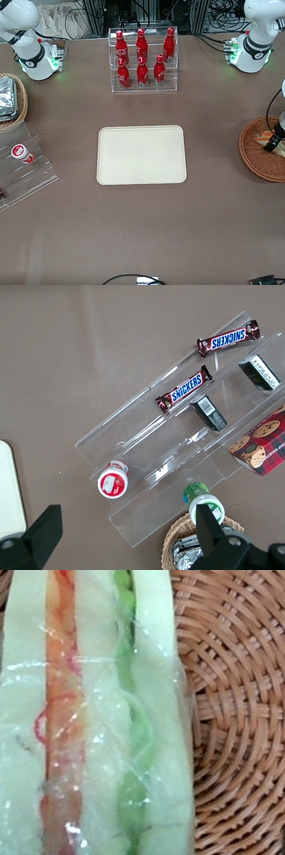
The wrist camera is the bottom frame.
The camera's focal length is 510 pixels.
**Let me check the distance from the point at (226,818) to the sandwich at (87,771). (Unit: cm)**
10.3 centimetres

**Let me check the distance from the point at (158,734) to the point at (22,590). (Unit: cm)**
6.2 centimetres

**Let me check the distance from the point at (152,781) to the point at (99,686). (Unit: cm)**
2.9 centimetres

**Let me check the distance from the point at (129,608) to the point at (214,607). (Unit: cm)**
4.8 centimetres

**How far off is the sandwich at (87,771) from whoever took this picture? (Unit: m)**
0.125 metres

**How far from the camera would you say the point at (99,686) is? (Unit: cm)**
13.7 centimetres

